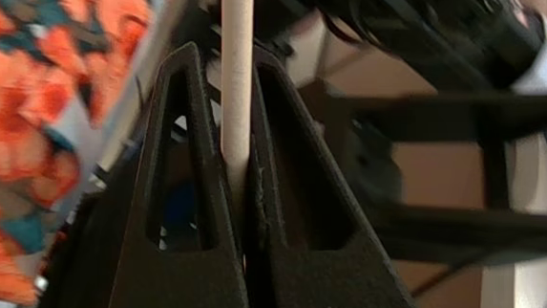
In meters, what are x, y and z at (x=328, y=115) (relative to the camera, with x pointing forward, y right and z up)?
(0.380, 0.031, 0.024)

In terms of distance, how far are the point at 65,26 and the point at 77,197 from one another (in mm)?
149

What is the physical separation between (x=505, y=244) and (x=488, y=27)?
13.64 inches

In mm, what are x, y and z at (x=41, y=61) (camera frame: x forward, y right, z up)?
(480, -190, 75)

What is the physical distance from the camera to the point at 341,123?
0.373m

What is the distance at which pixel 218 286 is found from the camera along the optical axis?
79 millimetres

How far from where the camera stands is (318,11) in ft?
2.172

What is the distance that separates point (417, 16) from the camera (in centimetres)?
62.2

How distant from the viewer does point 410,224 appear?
333mm

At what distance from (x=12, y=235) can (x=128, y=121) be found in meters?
0.206

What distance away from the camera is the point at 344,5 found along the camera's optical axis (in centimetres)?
63.2

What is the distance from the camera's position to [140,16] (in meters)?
0.610

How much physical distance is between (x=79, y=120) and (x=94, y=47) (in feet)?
0.253

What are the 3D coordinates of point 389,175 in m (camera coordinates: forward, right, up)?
(0.371, 0.063, -0.011)

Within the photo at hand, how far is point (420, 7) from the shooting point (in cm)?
62.0

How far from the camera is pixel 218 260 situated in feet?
0.268
